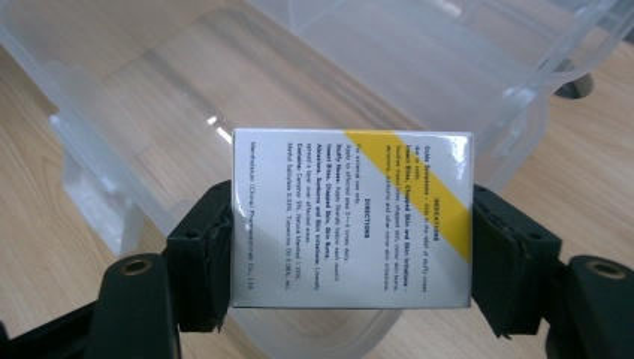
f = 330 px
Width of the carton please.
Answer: 6.0 centimeters.
